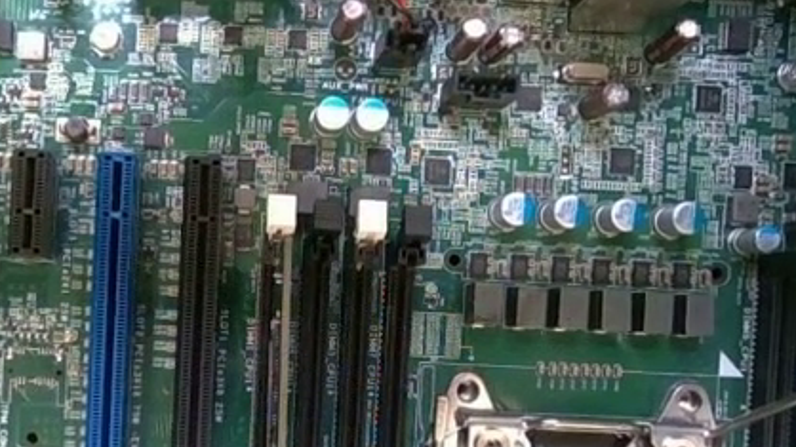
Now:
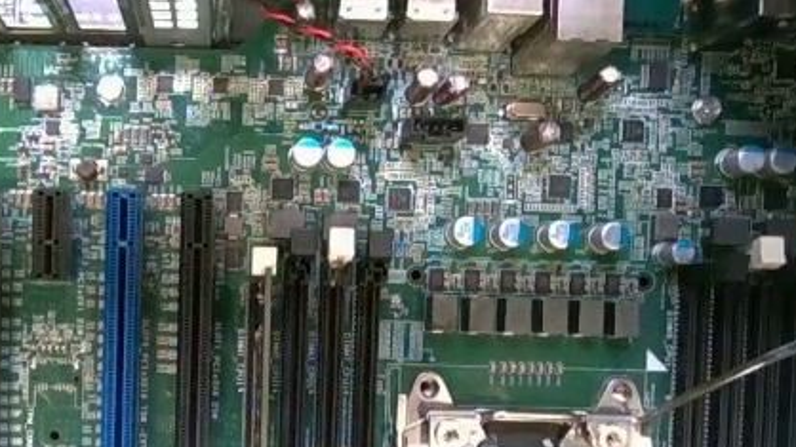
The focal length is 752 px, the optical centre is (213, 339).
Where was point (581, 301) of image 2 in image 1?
[647, 294]
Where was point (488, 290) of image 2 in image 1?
[537, 278]
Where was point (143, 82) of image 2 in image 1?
[144, 31]
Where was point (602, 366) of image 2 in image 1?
[668, 369]
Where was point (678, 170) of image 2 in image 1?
[760, 144]
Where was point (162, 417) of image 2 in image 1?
[158, 419]
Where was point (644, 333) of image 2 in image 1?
[719, 333]
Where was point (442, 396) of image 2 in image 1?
[482, 401]
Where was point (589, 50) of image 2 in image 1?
[662, 1]
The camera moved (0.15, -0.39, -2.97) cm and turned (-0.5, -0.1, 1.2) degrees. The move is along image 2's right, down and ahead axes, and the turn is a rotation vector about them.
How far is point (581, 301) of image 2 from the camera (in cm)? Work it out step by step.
Match in image 1: (647, 294)
Lens distortion: small
With the camera's turn undone = (647, 294) rotated by (0.5, 0.1, -1.2) degrees = (648, 278)
Shift in x = 648 − 581 = 67 px
Pixels from centre = 648 − 213 = 435 px
Depth = (focal length × move right − pixels from centre × move ahead) ÷ shift = (752 × 0.15 − 435 × (-2.97)) ÷ 67 = (112.8 − (-1291.95)) ÷ 67 = 1404.75 ÷ 67 = 21.0 cm
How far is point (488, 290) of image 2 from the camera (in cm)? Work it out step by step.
Match in image 1: (537, 278)
Lens distortion: small
With the camera's turn undone = (537, 278) rotated by (0.5, 0.1, -1.2) degrees = (537, 265)
Shift in x = 537 − 488 = 49 px
Pixels from centre = 537 − 213 = 324 px
Depth = (focal length × move right − pixels from centre × move ahead) ÷ shift = (752 × 0.15 − 324 × (-2.97)) ÷ 49 = (112.8 − (-962.28)) ÷ 49 = 1075.08 ÷ 49 = 21.9 cm
